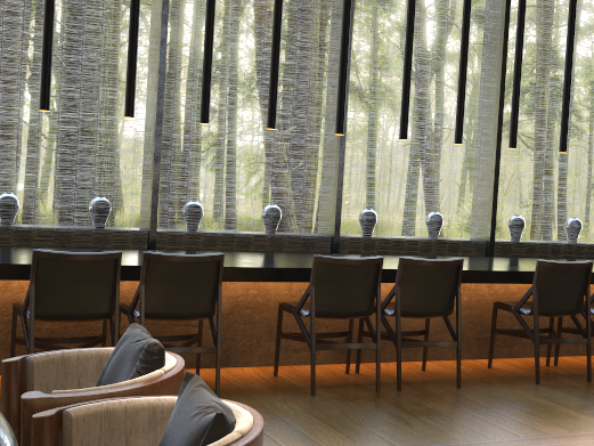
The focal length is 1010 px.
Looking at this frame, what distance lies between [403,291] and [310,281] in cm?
63

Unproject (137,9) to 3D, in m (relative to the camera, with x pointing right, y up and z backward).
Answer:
(-0.98, 1.31, -6.33)

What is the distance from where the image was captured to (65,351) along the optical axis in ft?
13.2

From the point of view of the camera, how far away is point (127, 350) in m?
3.82

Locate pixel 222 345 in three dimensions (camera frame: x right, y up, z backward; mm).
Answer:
(-477, -796, -6674)

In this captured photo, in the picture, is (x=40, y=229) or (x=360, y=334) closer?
(x=360, y=334)

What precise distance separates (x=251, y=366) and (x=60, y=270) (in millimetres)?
1726

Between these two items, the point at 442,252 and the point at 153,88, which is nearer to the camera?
the point at 153,88

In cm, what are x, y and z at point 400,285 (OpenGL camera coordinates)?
(65, -39, -629)

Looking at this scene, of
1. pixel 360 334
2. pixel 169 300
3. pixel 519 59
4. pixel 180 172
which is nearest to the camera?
pixel 169 300

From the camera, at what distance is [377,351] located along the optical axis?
6.17 metres

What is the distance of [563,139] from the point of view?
7575mm

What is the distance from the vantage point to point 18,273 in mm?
5847

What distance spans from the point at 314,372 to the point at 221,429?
3185mm

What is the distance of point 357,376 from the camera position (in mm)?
6588

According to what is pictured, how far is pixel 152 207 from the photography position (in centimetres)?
766

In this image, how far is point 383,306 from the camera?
21.0 ft

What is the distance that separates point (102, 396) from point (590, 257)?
679 cm

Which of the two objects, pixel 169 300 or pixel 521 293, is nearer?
pixel 169 300

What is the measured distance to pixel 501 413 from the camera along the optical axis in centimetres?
573

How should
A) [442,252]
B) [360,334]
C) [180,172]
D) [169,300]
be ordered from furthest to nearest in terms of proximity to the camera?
[180,172]
[442,252]
[360,334]
[169,300]

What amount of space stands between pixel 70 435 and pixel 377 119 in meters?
19.9

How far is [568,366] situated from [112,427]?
15.8 ft
